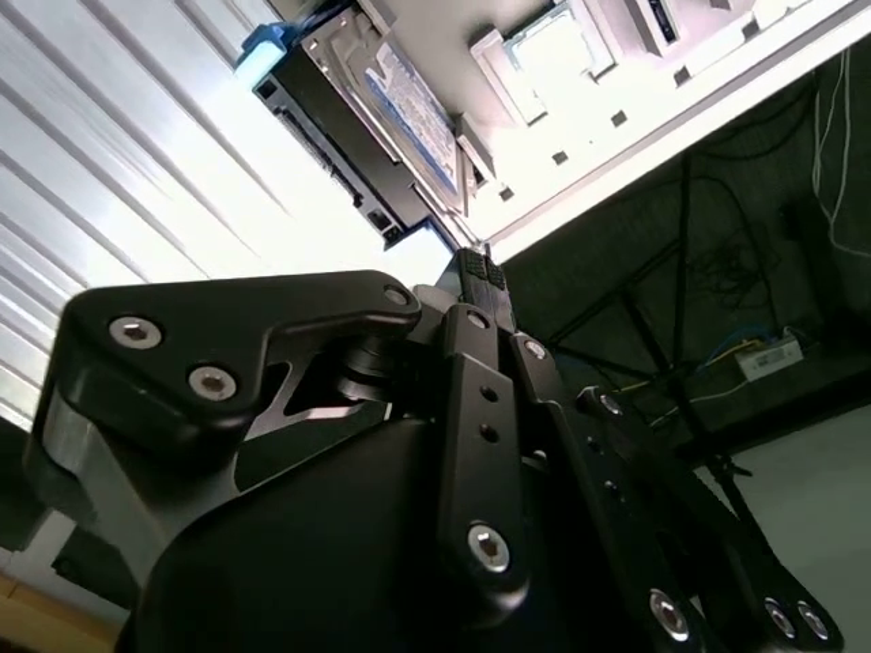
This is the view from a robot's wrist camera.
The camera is 13.1in above the table.
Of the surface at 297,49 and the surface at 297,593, the surface at 297,49 is lower.
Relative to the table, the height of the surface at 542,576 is 11.5in.
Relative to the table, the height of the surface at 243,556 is 11.8in.
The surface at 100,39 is 0.0in above the table.
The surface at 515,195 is 0.0in above the table.
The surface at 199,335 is 10.6in above the table.
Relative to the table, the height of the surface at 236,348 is 10.6in.
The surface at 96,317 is 10.8in above the table.
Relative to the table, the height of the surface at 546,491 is 10.8in.
